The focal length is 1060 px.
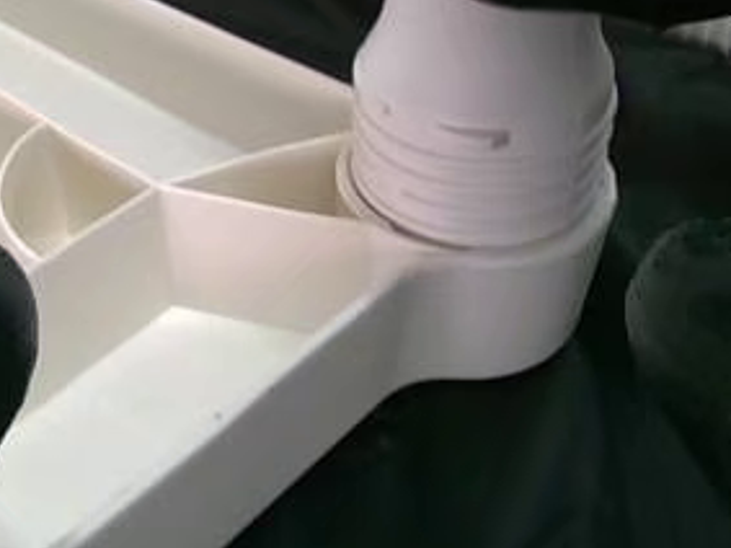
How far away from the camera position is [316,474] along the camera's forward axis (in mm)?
179

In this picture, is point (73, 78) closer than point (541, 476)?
No

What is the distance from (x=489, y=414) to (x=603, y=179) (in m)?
0.05

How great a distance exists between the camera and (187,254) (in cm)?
18.8

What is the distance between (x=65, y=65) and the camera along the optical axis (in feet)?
0.85

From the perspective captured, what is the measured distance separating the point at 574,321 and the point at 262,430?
72mm

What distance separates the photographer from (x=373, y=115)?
0.565 ft

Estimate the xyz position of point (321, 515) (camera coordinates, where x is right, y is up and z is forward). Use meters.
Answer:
(-0.007, -0.039, 0.174)

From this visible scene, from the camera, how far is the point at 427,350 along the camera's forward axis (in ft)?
0.62

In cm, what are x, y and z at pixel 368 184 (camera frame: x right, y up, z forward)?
(0.0, 1.5, 17.9)

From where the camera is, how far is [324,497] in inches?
6.93

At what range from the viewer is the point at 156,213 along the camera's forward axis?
0.597 feet

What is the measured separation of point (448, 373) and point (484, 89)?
0.185 feet

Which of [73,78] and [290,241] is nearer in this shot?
[290,241]

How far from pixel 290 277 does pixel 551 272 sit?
1.74 inches

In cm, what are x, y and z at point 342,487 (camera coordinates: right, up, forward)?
(-0.4, -3.5, 17.9)

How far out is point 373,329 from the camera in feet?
0.56

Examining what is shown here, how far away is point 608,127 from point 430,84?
0.110 ft

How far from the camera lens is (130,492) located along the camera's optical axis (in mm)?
133
